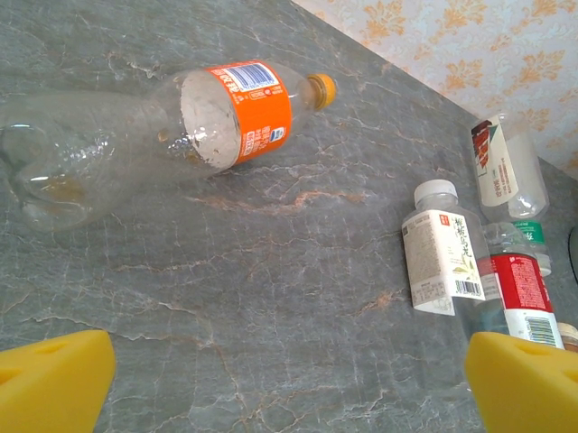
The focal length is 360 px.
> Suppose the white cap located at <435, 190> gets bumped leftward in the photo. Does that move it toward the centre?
yes
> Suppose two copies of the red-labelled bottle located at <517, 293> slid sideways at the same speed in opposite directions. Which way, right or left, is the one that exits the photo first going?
right
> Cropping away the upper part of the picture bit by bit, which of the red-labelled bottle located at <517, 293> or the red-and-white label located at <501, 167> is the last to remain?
the red-labelled bottle
